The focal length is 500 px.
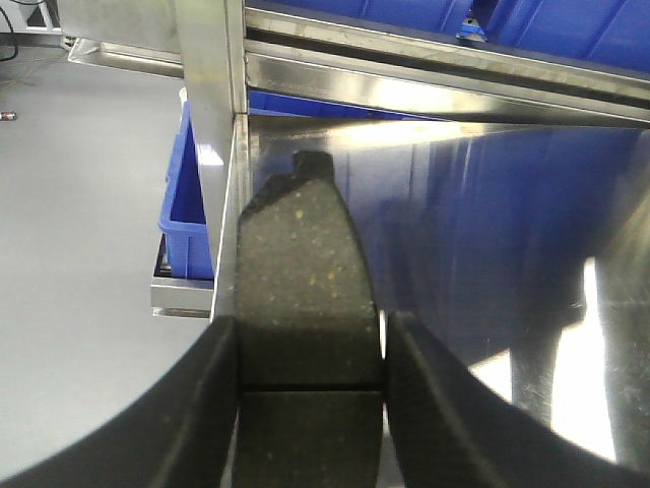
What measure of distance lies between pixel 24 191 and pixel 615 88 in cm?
154.5

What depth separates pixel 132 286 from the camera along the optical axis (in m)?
1.33

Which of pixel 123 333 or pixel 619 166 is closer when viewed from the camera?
pixel 619 166

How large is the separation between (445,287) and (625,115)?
389 mm

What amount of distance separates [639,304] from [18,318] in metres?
1.31

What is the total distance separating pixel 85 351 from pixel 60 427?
17.8 cm

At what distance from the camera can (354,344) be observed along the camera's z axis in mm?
106

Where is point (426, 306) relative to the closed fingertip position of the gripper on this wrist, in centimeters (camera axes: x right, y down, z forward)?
(9.2, 3.9, 28.9)

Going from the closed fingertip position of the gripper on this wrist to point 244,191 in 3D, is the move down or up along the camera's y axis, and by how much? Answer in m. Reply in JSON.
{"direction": "up", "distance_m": 0.060}

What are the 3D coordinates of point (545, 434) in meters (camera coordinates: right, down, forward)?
(0.033, 0.030, 0.070)

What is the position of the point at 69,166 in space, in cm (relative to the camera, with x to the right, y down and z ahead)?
(-78.2, -17.9, 161.7)

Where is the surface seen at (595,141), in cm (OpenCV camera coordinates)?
(32.6, -9.2, 58.1)

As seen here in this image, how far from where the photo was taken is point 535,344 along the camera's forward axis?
1.289 ft

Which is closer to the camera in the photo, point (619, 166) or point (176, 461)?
point (176, 461)

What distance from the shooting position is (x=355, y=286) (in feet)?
0.36

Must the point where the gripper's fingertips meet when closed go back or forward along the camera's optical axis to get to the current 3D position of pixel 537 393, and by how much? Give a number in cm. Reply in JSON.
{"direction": "forward", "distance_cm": 24.5}

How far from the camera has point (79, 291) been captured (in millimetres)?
1312

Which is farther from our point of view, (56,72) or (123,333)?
(56,72)

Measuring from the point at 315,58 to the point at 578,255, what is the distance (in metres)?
0.33

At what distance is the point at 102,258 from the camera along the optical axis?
1384mm

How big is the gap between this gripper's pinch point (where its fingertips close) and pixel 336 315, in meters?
0.02

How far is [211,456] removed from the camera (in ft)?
0.28

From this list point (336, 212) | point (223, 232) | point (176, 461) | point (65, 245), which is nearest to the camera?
point (176, 461)

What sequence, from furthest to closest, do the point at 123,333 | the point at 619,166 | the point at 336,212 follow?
the point at 123,333 > the point at 619,166 > the point at 336,212

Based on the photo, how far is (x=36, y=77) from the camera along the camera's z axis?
6.320 ft

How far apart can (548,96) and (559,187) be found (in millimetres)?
148

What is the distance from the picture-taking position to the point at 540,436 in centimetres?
7.1
